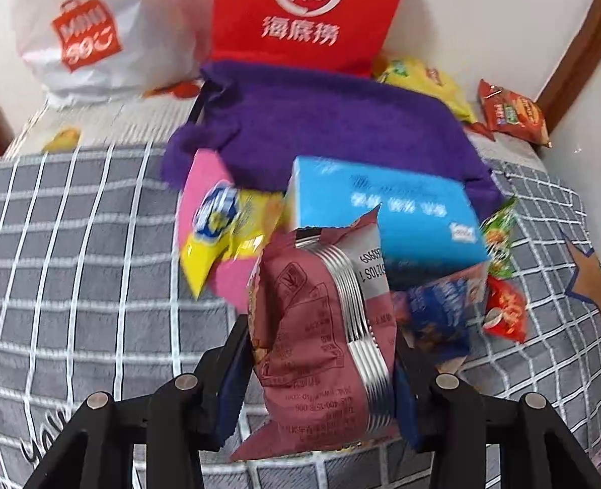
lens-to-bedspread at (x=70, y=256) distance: 8.2 inches
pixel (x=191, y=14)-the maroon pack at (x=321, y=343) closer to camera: The maroon pack at (x=321, y=343)
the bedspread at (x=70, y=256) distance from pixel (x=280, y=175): 7.7 inches
